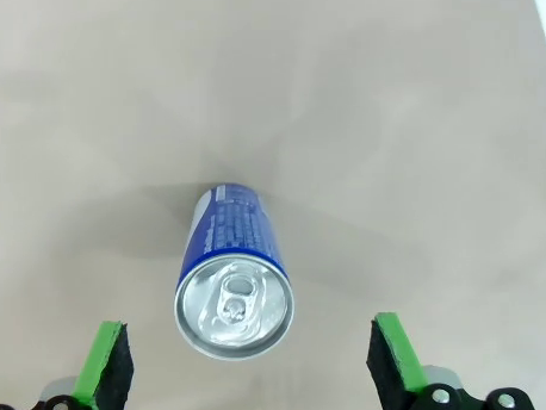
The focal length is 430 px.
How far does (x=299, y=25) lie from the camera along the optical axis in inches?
10.87

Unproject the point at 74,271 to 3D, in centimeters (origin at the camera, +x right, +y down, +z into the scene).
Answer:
(-15.0, 5.0, 30.2)

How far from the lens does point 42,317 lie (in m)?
0.309

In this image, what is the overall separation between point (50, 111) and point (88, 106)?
2.9cm

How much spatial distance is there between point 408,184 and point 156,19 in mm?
215

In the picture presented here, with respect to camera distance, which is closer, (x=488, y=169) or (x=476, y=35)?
(x=476, y=35)

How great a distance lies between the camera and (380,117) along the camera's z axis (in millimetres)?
299

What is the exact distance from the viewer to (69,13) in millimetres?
255

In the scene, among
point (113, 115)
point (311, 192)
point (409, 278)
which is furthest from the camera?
point (409, 278)

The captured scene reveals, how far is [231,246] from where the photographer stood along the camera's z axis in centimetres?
18.1

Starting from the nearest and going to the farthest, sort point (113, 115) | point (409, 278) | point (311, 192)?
point (113, 115), point (311, 192), point (409, 278)

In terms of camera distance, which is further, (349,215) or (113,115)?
(349,215)

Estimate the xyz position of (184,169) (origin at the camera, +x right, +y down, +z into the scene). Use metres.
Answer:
(-0.061, -0.024, 0.293)

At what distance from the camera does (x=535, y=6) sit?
289mm

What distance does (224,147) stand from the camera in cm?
29.2

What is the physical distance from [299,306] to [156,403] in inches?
6.07

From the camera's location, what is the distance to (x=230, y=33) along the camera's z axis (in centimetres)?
27.3

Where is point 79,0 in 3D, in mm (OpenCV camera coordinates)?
(-131, -141, 253)

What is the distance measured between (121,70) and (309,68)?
0.128m

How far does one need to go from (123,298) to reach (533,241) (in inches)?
13.97

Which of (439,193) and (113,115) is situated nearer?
(113,115)

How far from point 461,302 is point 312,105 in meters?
0.214

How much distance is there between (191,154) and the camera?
0.952 ft
